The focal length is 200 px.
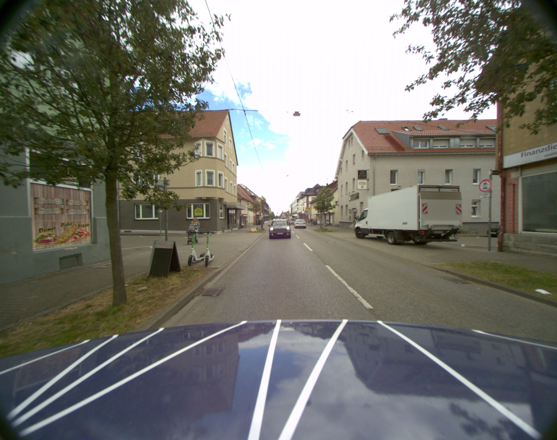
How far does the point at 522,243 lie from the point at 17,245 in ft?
52.5

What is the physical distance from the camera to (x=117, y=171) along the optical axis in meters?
3.25

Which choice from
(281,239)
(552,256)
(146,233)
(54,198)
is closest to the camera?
(54,198)

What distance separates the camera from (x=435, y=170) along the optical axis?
19.9 m

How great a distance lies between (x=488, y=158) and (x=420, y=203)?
62.7 ft

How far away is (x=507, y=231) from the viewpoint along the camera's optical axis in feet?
26.4

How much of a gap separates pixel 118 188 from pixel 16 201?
3.95 metres

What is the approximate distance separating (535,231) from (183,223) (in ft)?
76.4

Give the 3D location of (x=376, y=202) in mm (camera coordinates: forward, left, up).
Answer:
(12502, -6182, 1232)

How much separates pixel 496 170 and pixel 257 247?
1180 cm

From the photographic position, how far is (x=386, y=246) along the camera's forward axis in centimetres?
1164

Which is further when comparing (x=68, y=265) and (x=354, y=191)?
(x=354, y=191)

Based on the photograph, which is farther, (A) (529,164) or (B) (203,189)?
(B) (203,189)

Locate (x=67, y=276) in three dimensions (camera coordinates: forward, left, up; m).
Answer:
(5.80, 6.30, -1.60)

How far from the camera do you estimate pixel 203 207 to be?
24863mm

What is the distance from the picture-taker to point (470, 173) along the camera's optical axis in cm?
1990

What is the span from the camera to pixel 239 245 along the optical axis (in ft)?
42.2

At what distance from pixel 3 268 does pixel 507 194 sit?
16.3 m

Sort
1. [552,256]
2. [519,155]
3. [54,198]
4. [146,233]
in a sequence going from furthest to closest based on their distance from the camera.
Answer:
[146,233], [519,155], [552,256], [54,198]

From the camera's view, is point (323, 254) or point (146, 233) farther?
point (146, 233)

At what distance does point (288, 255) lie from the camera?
898 centimetres

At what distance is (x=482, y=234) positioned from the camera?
66.3 ft

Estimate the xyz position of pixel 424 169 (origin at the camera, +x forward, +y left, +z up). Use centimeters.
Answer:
(1983, -1467, 534)
